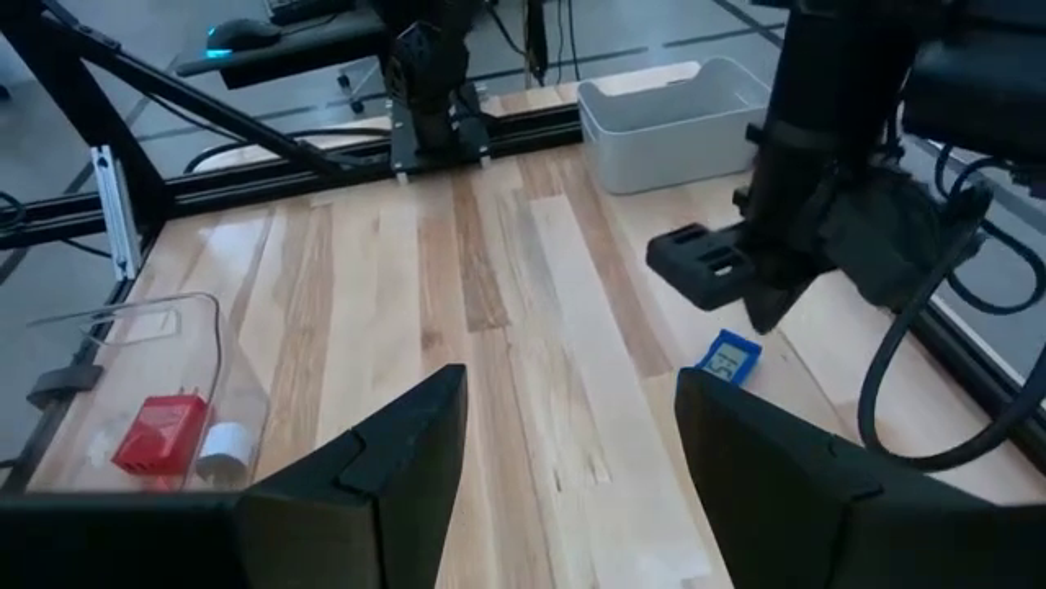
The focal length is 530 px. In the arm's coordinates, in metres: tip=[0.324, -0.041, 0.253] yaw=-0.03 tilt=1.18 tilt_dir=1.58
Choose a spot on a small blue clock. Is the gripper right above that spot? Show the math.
Small blue clock: at (731, 357)
Spot straight below the gripper: below the image
Gap right in the image ≈ 0.129 m
Gap up in the image ≈ 0.207 m
Image right, in the arm's axes = (cos(yaw), sin(yaw)) = (cos(-0.03), sin(-0.03)) = (1.000, -0.030)
Image up, in the arm's axes = (-sin(yaw), cos(yaw)) = (0.030, 1.000)
Move = gap right × image right + gap up × image up = 0.129 × (1.000, -0.030) + 0.207 × (0.030, 1.000) = (0.135, 0.203) m
Goal = tip + move = (0.324, -0.041) + (0.135, 0.203) = (0.459, 0.162) m
Length of the move = √(0.135² + 0.203²) = 0.244 m
Lined up (within 0.02 m)? 0.244 ≥ 0.02, so no
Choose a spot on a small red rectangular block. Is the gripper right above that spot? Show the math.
Small red rectangular block: at (157, 447)
Spot straight below the gripper: below the image
Gap right in the image ≈ -0.309 m
Gap up in the image ≈ 0.141 m
Image right, in the arm's axes = (cos(yaw), sin(yaw)) = (cos(-0.03), sin(-0.03)) = (1.000, -0.030)
Image up, in the arm's axes = (-sin(yaw), cos(yaw)) = (0.030, 1.000)
Move = gap right × image right + gap up × image up = -0.309 × (1.000, -0.030) + 0.141 × (0.030, 1.000) = (-0.305, 0.150) m
Goal = tip + move = (0.324, -0.041) + (-0.305, 0.150) = (0.019, 0.109) m
Length of the move = √((-0.305)² + 0.150²) = 0.340 m
Lined up (within 0.02 m)? 0.340 ≥ 0.02, so no
